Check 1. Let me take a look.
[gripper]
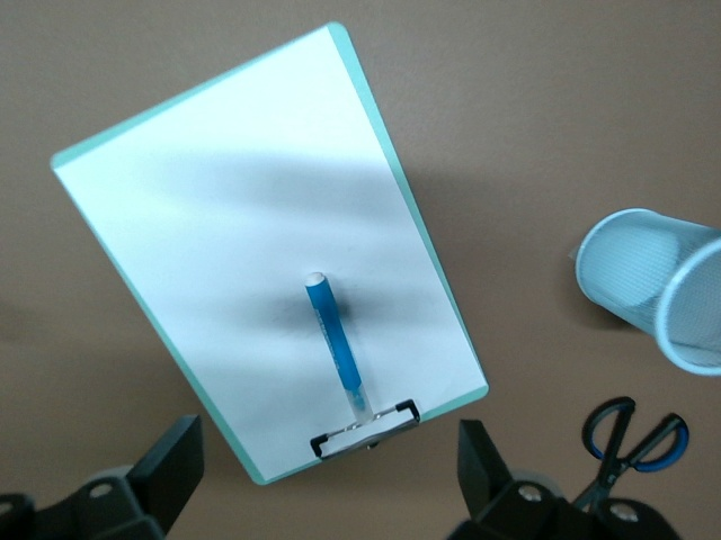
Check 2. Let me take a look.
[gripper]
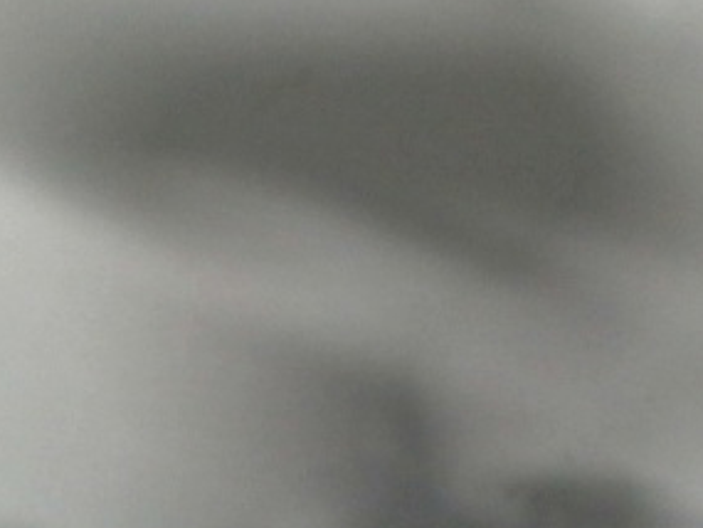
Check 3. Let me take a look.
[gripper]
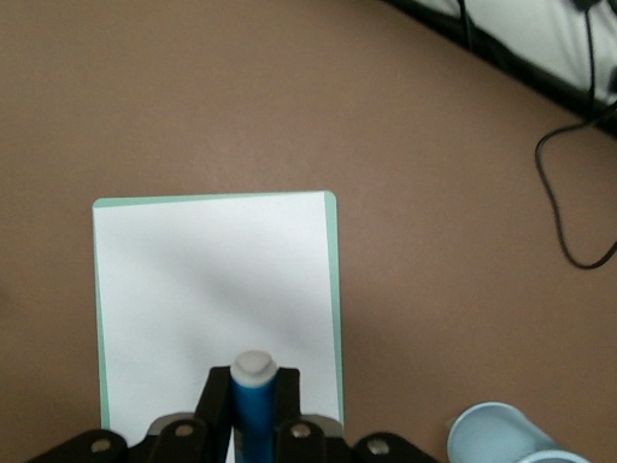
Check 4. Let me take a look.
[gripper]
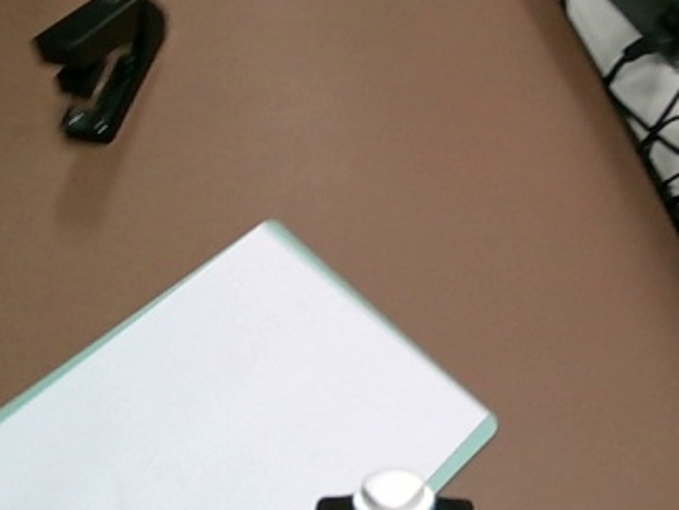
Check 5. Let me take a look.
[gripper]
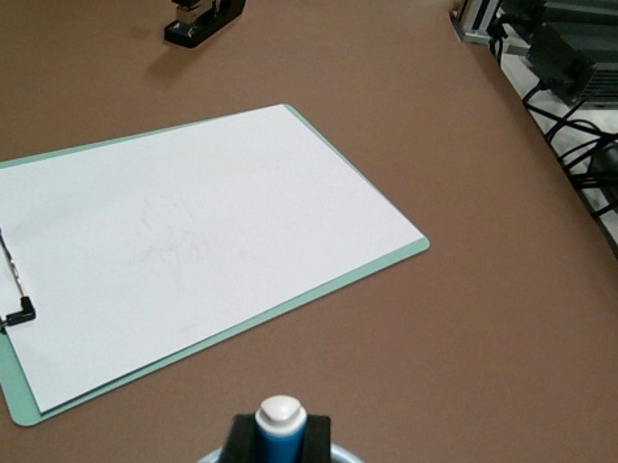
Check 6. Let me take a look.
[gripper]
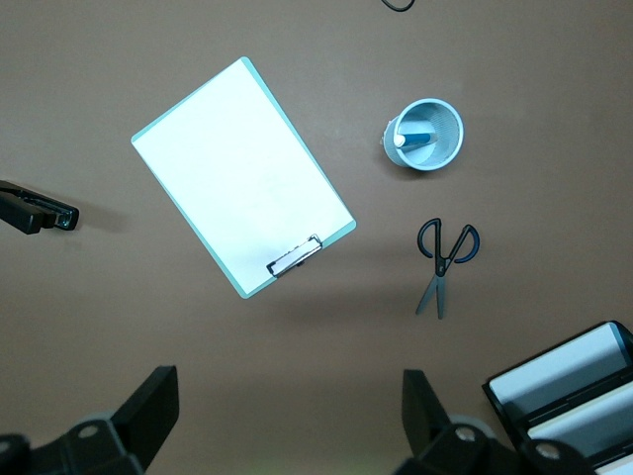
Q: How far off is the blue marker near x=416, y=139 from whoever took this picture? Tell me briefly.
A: Looks like 0.536 metres.
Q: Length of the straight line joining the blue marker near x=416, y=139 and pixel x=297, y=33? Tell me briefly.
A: About 0.238 metres.
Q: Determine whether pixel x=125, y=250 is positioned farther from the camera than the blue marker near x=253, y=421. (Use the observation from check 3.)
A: yes
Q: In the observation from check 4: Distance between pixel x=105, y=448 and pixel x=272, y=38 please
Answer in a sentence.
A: I'd say 0.367 metres.
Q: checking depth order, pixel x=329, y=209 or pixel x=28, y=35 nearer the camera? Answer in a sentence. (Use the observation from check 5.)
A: Pixel x=329, y=209 is nearer.
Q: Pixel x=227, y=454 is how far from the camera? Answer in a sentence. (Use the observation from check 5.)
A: It's about 0.132 metres away.
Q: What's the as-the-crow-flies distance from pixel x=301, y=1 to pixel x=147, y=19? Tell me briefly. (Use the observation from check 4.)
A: ~0.139 metres
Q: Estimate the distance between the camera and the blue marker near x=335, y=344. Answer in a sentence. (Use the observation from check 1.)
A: It's 0.333 metres away.
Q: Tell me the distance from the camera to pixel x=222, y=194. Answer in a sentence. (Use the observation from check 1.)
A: I'd say 0.311 metres.
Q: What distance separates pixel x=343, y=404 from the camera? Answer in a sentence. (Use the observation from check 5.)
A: The camera is 0.298 metres from pixel x=343, y=404.
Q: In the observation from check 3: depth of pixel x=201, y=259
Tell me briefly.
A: Estimated at 0.421 metres.
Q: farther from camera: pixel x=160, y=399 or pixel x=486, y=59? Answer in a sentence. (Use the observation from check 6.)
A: I think pixel x=486, y=59.
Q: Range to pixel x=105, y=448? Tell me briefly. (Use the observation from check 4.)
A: About 0.499 metres.
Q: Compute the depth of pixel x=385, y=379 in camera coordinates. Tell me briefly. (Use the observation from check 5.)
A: 0.314 metres, roughly.
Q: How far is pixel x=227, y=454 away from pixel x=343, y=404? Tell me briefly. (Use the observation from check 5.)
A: About 0.177 metres apart.
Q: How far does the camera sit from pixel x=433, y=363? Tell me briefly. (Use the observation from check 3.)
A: Close to 0.438 metres.
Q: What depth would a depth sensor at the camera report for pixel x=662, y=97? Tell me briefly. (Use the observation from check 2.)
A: Around 0.130 metres.
